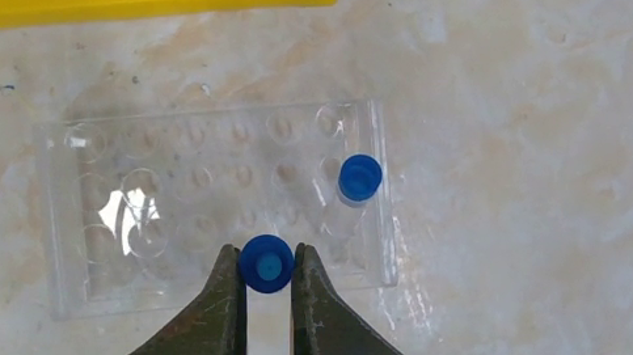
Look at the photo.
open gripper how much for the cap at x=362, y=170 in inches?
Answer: 0.5in
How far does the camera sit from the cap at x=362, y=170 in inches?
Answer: 6.8in
